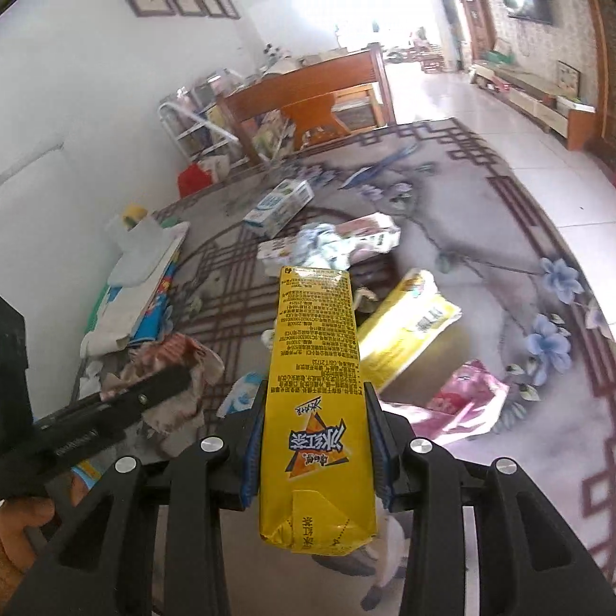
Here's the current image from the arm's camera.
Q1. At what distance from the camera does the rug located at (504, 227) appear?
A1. 304 millimeters.

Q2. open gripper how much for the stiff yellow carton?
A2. 35 millimeters.

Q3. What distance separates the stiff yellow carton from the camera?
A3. 101 millimeters.

